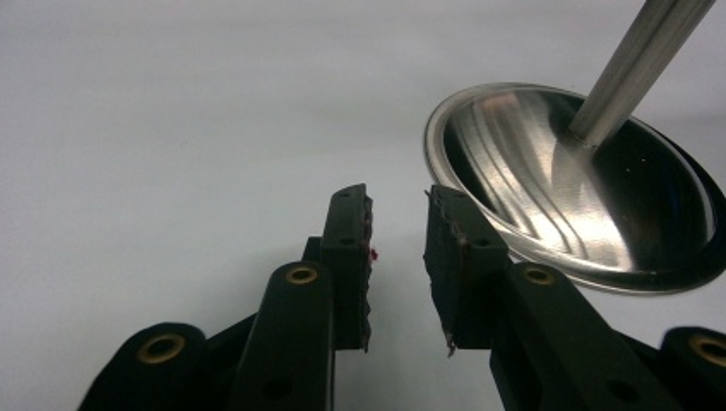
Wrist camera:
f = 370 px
In this image, point <380, 91> is behind point <493, 233> by roughly 141 millimeters.
In this image, point <334, 107> is behind point <238, 309> by roughly 82 millimeters.
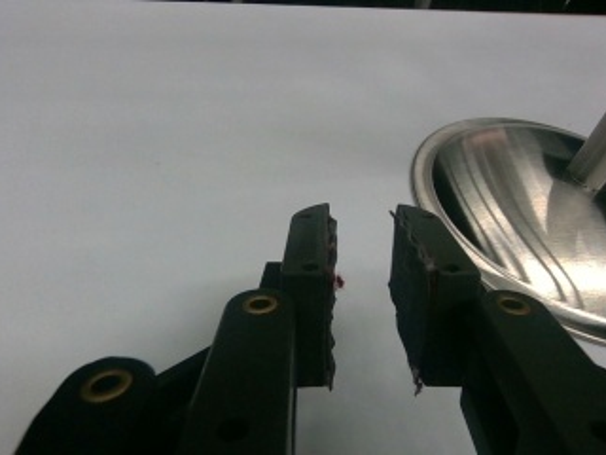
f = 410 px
In this image, point <589, 38> is behind point <557, 74> by roughly 67 millimeters.
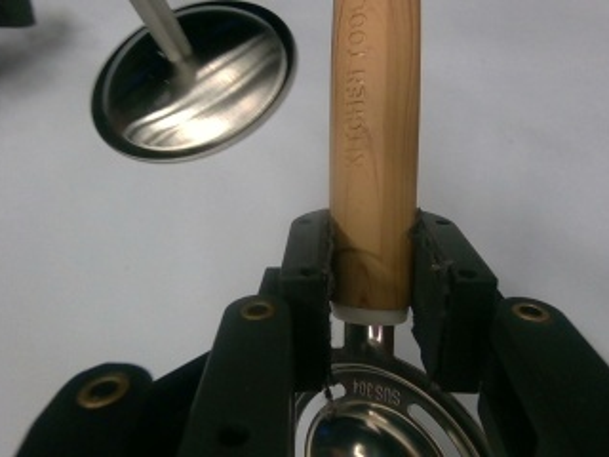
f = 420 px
In this image, point <109, 195> is behind point <309, 337> by roughly 183 millimeters.
